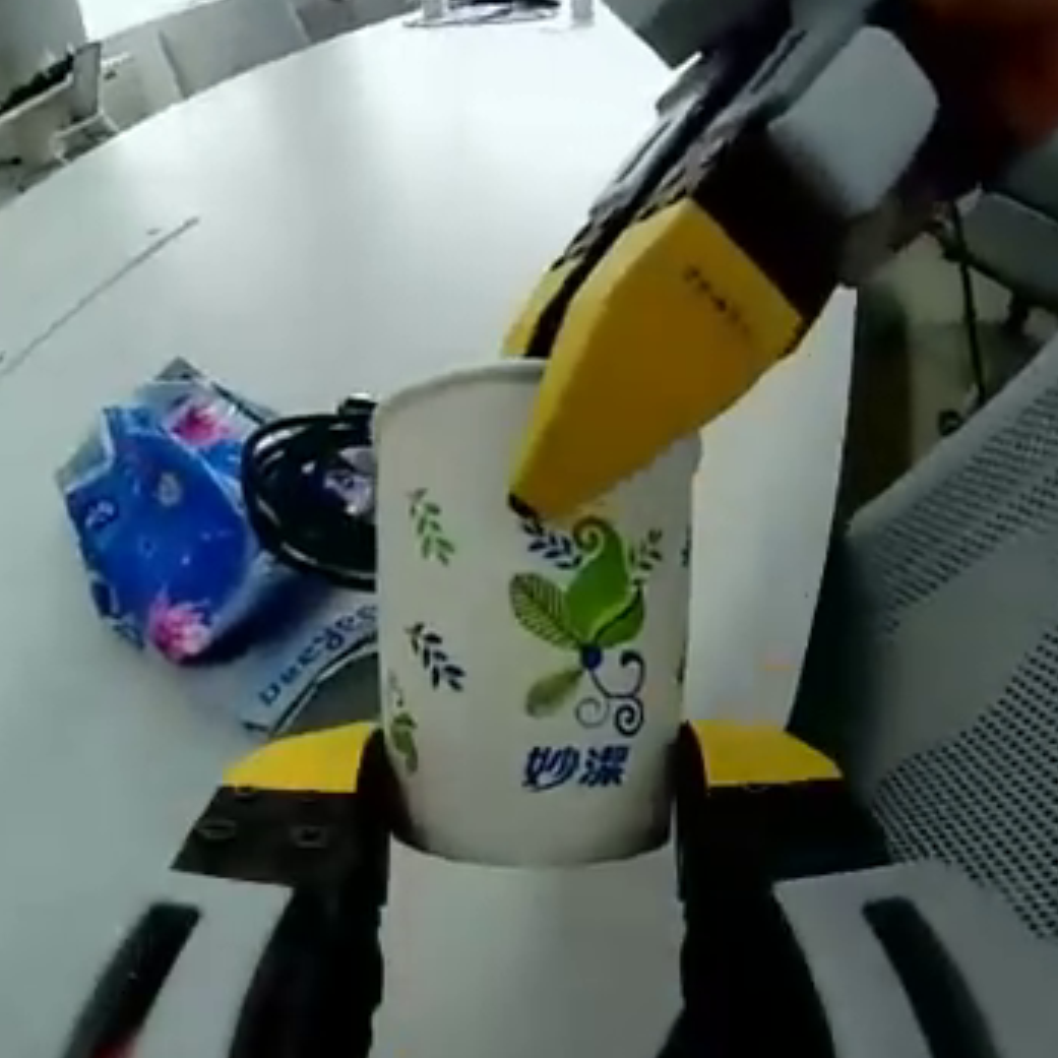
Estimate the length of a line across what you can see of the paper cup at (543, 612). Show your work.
Real size: about 5.4 cm
Edges: (379, 612), (687, 612)
Size in the image = 687 - 379 = 308 px
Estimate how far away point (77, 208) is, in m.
0.63
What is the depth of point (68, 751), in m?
0.19
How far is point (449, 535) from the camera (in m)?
0.10
